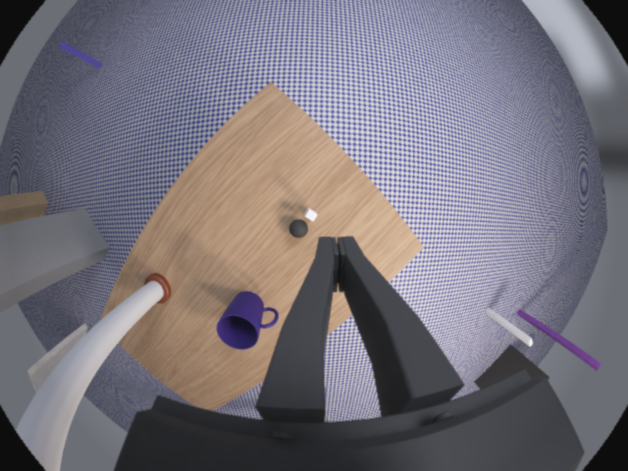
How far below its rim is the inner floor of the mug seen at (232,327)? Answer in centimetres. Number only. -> 12.1
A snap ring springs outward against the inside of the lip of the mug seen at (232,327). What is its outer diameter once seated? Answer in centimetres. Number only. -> 9.0
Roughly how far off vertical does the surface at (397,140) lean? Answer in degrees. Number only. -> 90
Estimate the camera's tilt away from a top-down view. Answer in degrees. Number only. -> 12
